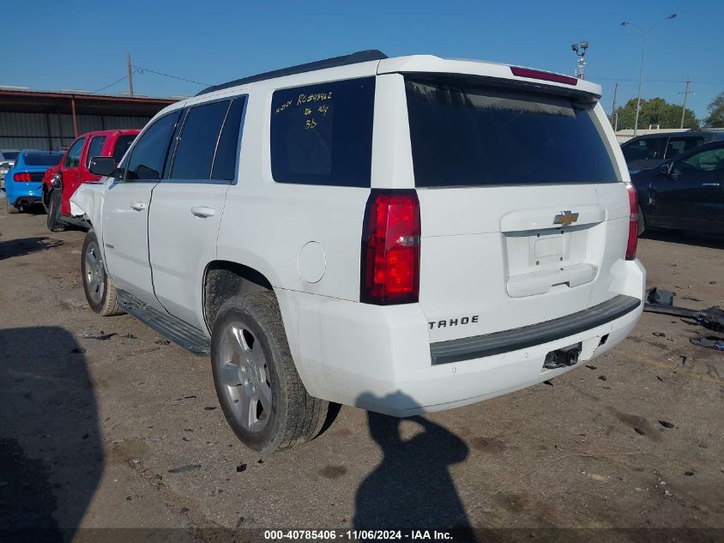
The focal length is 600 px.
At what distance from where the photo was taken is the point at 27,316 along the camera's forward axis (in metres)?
6.13

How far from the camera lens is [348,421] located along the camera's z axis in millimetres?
3859

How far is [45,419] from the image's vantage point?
3.81m

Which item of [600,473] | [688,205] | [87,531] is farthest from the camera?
[688,205]

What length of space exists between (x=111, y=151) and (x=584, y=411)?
868 cm

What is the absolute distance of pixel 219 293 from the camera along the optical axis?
384 cm

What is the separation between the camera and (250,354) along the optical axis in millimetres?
3413

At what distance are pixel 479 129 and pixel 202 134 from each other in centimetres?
199

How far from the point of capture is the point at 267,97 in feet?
11.1

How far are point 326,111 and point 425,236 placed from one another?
0.89 metres

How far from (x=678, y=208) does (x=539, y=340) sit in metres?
8.33

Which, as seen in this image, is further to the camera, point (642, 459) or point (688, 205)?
point (688, 205)

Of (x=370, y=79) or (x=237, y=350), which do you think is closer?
(x=370, y=79)

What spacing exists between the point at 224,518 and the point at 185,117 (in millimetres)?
2764

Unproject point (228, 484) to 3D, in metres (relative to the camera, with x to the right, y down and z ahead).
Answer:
(-0.69, 1.11, 3.13)

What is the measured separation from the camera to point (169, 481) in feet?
10.4

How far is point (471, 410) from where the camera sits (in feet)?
13.1

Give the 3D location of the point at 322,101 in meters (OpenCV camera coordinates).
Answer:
(-0.20, -0.86, 3.04)

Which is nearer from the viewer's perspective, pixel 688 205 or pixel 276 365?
pixel 276 365

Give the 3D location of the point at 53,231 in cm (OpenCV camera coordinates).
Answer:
(-647, -85, 1262)

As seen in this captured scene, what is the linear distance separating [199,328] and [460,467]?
6.25 ft

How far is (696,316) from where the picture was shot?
5752 mm

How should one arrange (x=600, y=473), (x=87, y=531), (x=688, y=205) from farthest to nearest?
(x=688, y=205) > (x=600, y=473) > (x=87, y=531)
